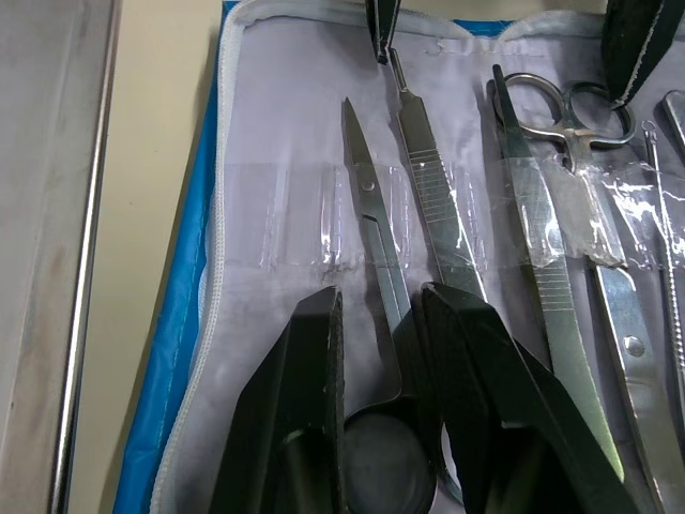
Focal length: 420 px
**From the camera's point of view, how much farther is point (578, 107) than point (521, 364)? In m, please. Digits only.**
0.063

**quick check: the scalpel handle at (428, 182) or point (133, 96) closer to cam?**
scalpel handle at (428, 182)

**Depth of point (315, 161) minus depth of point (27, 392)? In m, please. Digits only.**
0.031

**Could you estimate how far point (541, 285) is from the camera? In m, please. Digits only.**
0.104

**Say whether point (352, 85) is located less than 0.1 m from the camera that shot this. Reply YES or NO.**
NO

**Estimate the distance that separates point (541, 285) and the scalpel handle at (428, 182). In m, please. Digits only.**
0.040

